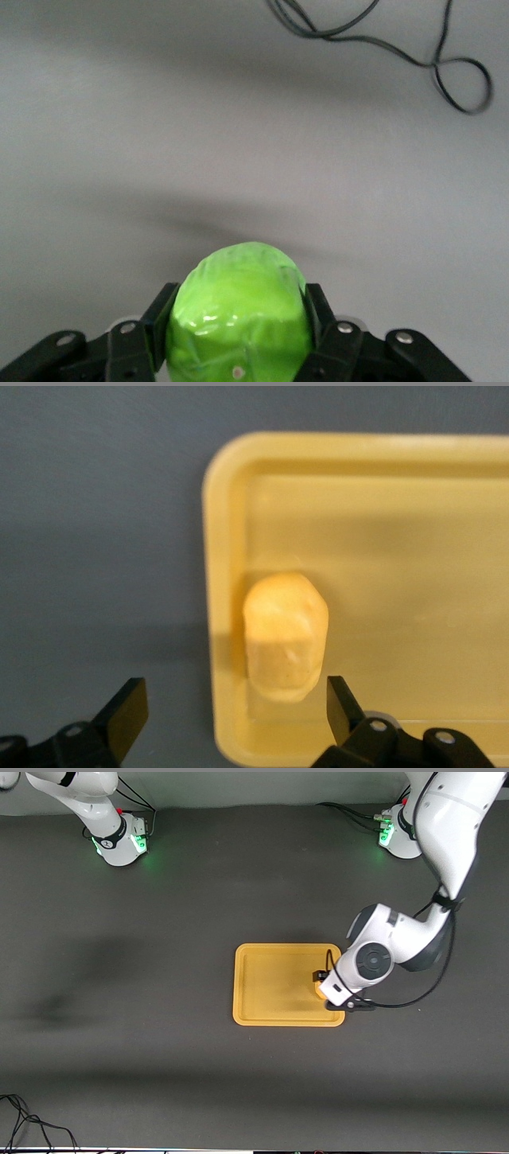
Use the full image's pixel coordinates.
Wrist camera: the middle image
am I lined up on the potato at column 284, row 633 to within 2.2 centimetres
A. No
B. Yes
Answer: A
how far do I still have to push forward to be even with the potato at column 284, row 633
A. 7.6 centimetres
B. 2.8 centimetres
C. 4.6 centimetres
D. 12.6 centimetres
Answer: C
